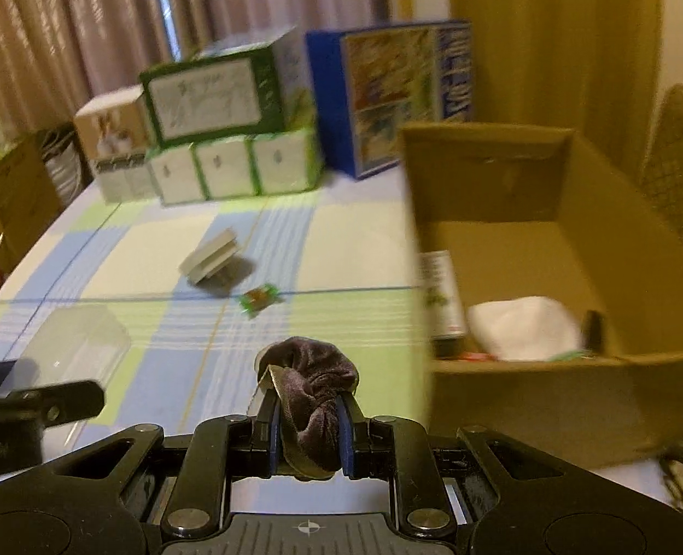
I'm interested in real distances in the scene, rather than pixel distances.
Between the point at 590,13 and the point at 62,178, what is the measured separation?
1.772 meters

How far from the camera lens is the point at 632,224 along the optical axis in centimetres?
30.1

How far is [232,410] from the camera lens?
1.048ft

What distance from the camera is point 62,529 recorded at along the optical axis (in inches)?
1.66

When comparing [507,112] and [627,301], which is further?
[507,112]

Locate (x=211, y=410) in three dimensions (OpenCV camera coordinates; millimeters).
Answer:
(-108, 112, 319)

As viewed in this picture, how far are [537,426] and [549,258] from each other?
28.9cm

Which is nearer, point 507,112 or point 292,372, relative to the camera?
point 292,372

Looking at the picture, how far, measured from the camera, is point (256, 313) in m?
0.411

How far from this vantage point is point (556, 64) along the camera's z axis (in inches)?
25.79

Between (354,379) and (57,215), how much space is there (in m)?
1.625

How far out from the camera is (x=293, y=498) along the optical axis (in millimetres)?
255

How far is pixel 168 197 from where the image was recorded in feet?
1.973

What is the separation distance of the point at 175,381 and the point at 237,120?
36.7cm

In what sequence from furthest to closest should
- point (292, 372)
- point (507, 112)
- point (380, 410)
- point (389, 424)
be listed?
point (507, 112), point (380, 410), point (292, 372), point (389, 424)

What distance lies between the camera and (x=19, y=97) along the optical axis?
4.456ft

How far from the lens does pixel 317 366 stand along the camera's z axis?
14.8 cm

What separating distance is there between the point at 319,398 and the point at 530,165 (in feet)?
1.373

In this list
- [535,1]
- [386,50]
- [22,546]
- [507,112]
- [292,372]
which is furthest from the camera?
[507,112]

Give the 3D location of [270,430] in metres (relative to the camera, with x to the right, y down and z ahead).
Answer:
(-0.018, 0.039, 0.098)

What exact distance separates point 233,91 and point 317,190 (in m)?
0.191

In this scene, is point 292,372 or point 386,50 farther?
point 386,50

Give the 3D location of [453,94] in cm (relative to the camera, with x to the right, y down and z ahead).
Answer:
(19.3, -31.0, 63.0)
